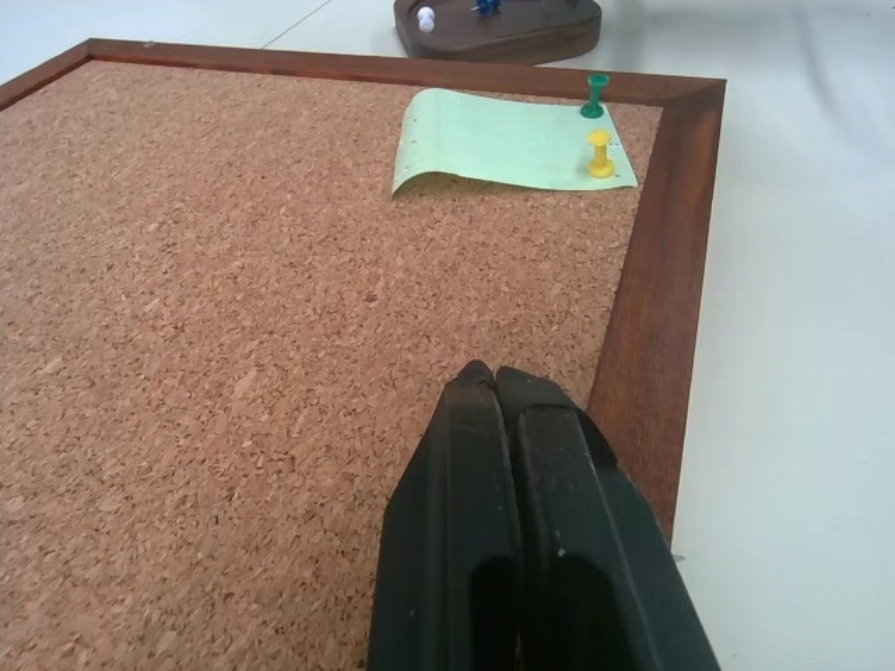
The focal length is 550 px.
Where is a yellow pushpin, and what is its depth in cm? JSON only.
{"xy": [602, 168], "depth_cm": 15.7}
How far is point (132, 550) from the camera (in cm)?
9.4
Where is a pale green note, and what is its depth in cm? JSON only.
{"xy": [533, 146], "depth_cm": 17.0}
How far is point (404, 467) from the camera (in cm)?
10.1
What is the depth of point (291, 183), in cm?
16.8
